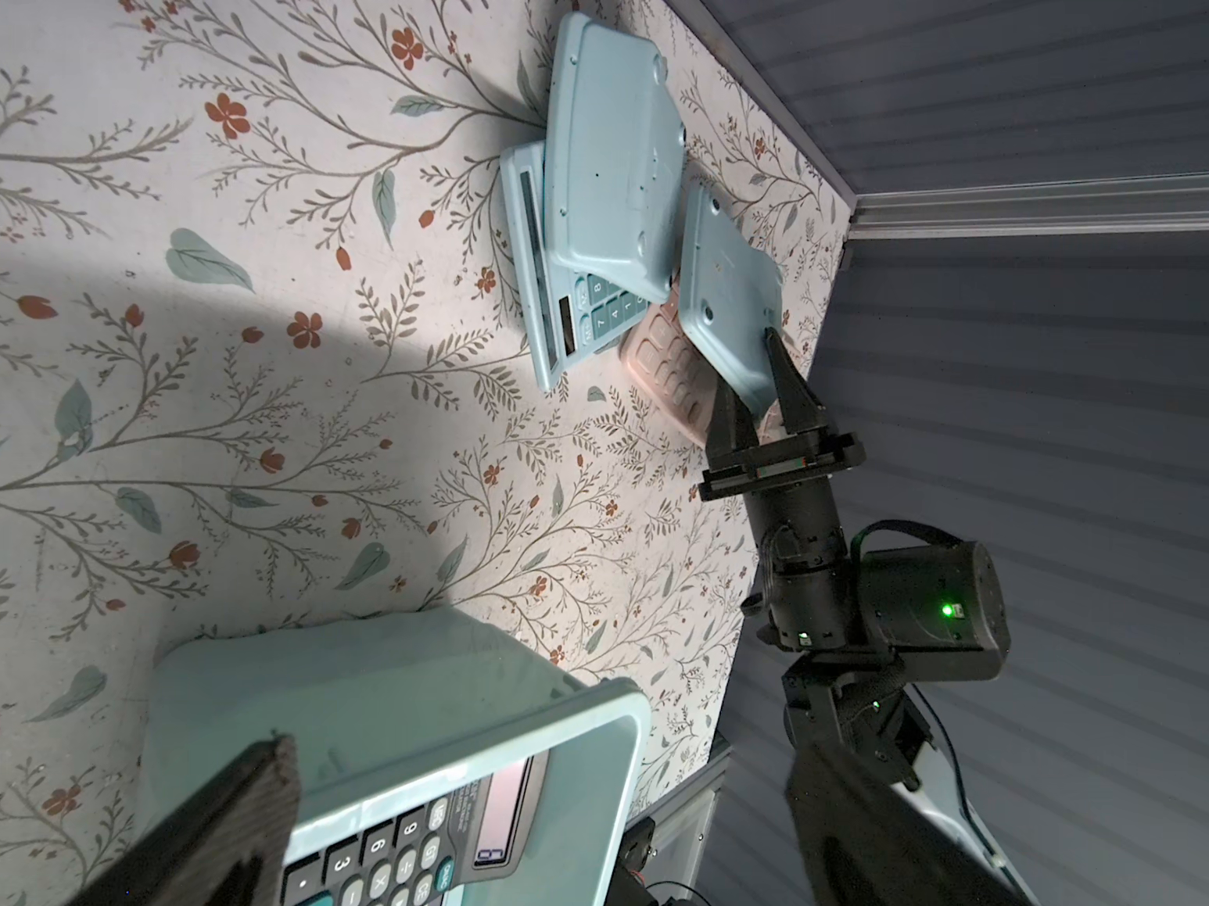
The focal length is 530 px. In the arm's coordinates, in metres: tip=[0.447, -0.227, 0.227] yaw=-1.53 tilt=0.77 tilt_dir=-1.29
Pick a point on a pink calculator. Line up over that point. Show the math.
Pink calculator: pixel (670, 369)
Where the gripper would land: (221, 483)
Offset right in the picture ~ 0.312 m
Offset up in the picture ~ 0.022 m
Picture right, in the arm's axes = (cos(yaw), sin(yaw)) = (cos(-1.53), sin(-1.53)) = (0.041, -0.999)
Picture up, in the arm's axes = (-sin(yaw), cos(yaw)) = (0.999, 0.041)
Move = offset right * picture right + offset up * picture up = 0.312 * (0.041, -0.999) + 0.022 * (0.999, 0.041) = (0.035, -0.311) m
Goal = tip + move = (0.447, -0.227) + (0.035, -0.311) = (0.482, -0.538) m
Distance to move = sqrt(0.035**2 + (-0.311)**2) = 0.313 m
Lined up already (within 0.02 m)? 0.313 >= 0.02, so no
